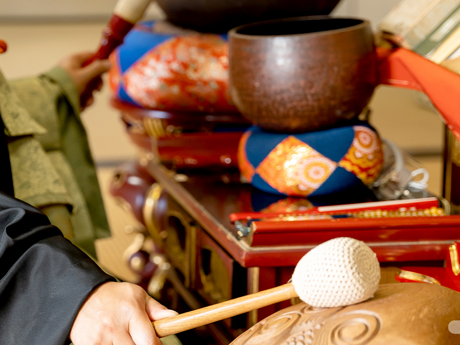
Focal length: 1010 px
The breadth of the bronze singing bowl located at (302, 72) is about 0.20 m.
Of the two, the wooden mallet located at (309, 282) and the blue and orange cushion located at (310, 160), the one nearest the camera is the wooden mallet.
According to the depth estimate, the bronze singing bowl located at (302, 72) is 1.33 m from the camera.
